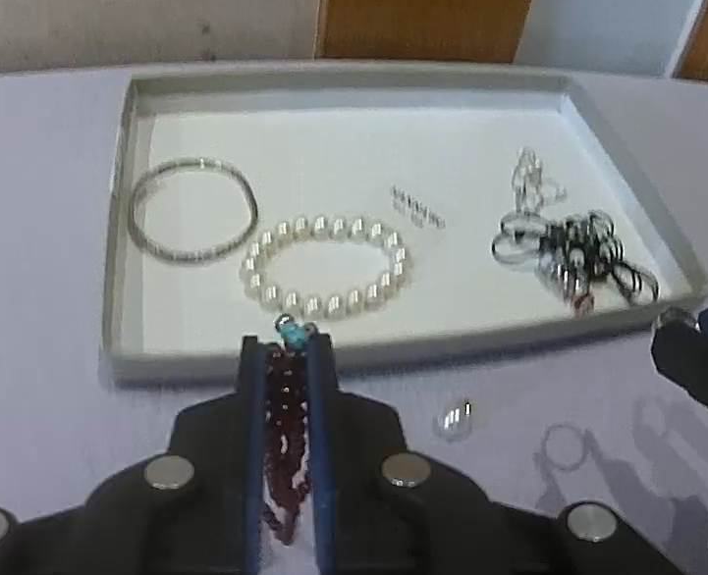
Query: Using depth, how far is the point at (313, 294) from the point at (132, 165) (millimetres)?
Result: 129 millimetres
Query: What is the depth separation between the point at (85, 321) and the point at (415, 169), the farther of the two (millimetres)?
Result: 93 millimetres
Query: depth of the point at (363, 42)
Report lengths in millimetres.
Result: 425 millimetres
